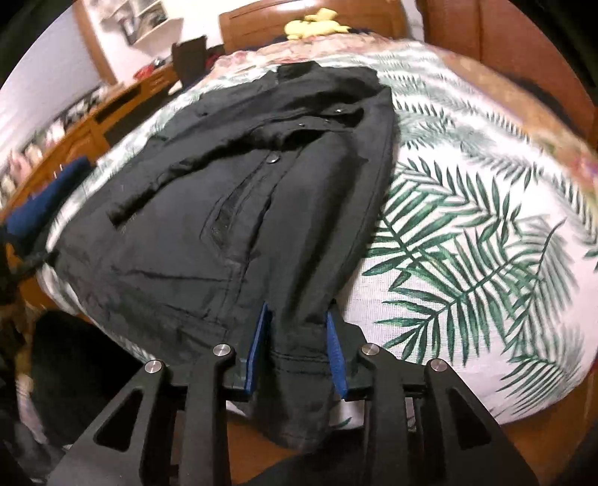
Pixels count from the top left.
Is the surface at (135, 90) or is the surface at (354, 319) the farther one from the camera?

the surface at (135, 90)

What is the depth value of the surface at (135, 163)? Round it.

0.37 m

Find the distance between the surface at (381, 229) and the camera. Round it.

0.14 m

